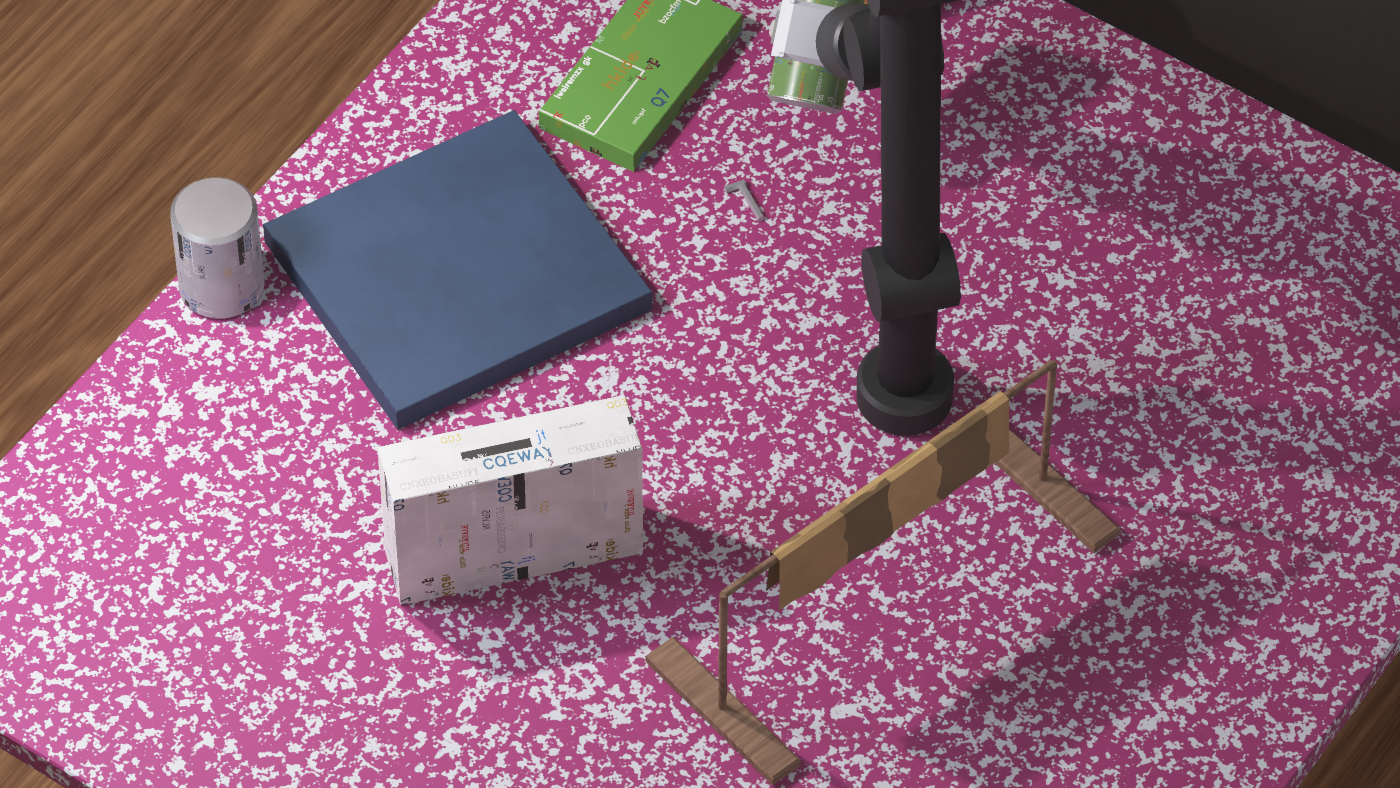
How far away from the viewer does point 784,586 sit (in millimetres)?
4494

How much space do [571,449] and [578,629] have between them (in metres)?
0.17

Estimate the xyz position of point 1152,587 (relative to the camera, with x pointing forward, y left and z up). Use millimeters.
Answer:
(4659, -377, -161)

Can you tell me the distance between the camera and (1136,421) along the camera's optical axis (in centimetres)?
476.2

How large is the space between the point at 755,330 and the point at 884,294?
0.24 meters

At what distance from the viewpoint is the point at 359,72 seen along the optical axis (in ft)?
19.80

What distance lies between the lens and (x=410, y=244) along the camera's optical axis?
190.61 inches

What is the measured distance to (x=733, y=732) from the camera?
14.948 ft

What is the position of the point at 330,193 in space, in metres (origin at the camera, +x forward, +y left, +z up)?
(4.875, 0.322, 0.175)

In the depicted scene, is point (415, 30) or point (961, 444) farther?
point (415, 30)

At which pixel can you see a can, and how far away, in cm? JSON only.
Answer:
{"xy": [217, 247], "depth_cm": 474.2}

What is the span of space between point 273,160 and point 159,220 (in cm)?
14.3

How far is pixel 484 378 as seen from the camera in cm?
476.8

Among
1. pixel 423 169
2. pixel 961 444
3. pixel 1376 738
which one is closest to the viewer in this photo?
pixel 961 444

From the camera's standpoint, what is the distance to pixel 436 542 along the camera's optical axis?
4.59 m

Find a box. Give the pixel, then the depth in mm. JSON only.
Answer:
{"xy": [512, 499], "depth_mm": 4568}

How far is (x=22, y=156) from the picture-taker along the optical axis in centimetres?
596.2

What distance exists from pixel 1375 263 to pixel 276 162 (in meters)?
1.51
